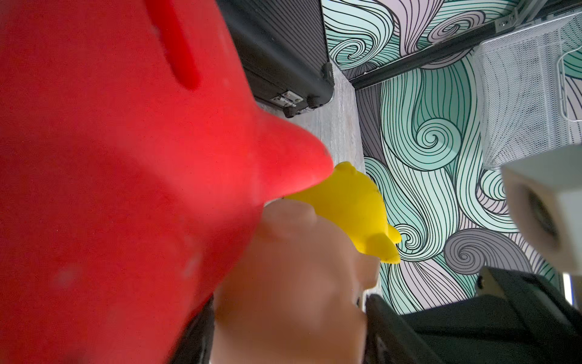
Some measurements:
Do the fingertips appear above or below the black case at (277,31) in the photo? Below.
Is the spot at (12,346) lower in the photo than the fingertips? Yes.
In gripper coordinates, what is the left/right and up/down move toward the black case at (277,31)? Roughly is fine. Left 7mm and up 116mm.
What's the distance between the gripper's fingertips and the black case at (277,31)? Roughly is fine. 170mm.
